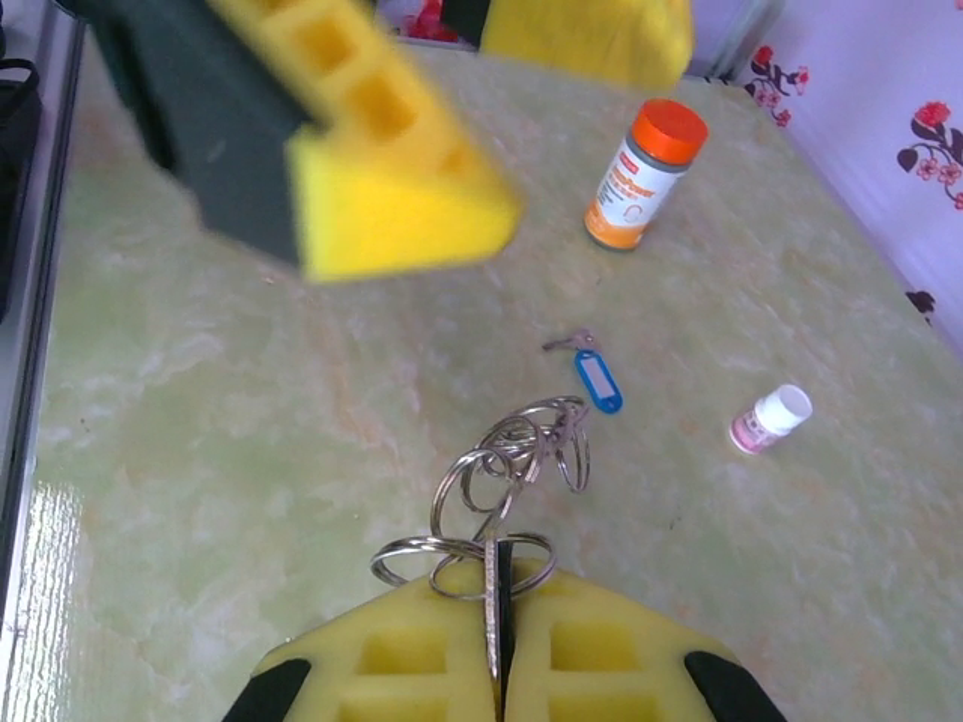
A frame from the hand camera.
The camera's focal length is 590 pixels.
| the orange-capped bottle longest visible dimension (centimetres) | 11.4 |
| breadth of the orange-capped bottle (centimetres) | 4.9 |
